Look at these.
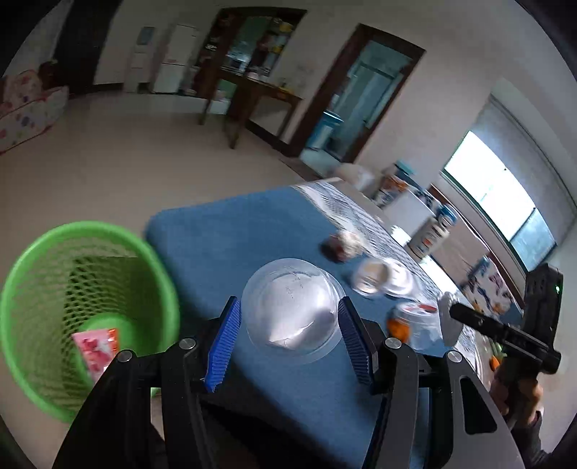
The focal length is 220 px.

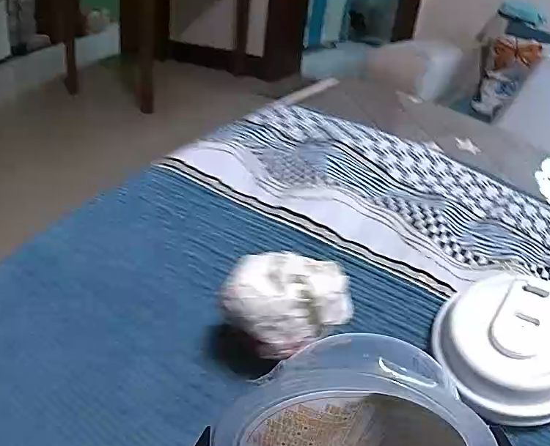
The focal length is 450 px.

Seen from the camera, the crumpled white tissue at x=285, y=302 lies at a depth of 0.18 m.
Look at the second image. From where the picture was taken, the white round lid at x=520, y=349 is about 0.18 m away.
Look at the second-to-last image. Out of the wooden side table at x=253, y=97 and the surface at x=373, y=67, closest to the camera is the wooden side table at x=253, y=97.
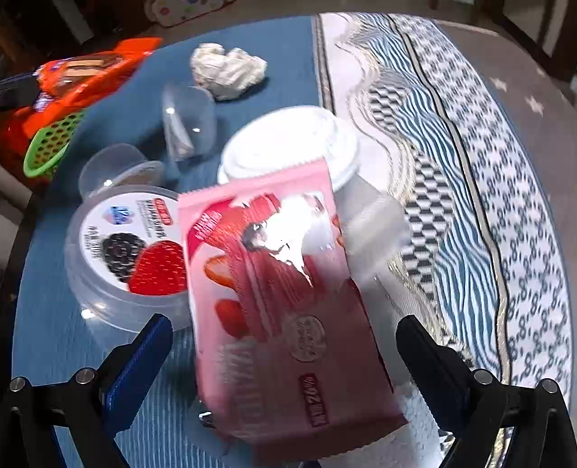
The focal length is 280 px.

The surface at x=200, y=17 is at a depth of 2.07 m.
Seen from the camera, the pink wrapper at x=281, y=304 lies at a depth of 0.10 m.
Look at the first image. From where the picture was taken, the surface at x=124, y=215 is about 1.00 m away.
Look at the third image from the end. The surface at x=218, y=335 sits 0.08 m from the camera.
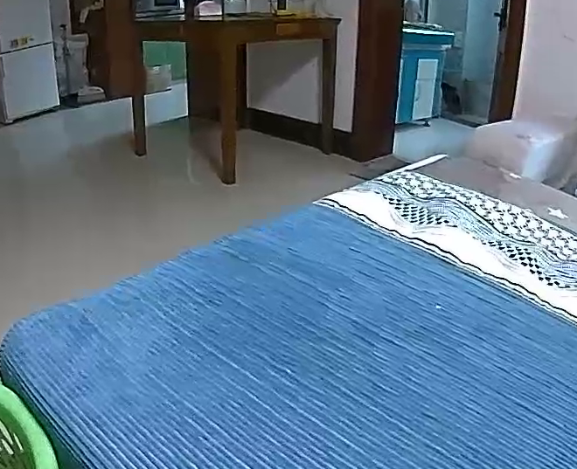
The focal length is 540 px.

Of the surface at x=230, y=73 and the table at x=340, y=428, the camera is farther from the surface at x=230, y=73.
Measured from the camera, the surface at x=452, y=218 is 0.53 m away.
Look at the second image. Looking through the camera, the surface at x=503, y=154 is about 0.45 m away.
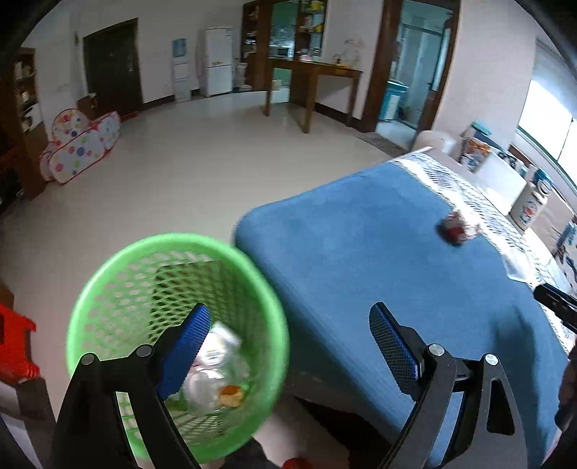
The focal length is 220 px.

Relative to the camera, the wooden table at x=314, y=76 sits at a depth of 1.66 m.
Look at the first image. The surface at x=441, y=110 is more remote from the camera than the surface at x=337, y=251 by 1.09 m.
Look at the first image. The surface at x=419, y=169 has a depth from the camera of 1.81 m.
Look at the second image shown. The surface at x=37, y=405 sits 0.18 m from the camera.
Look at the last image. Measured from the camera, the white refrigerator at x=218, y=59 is 2.74 m away.
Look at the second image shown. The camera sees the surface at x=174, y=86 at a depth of 2.52 m.
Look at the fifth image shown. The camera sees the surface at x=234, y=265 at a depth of 0.25 m.
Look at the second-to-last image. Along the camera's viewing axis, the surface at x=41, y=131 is 3.55 m out.
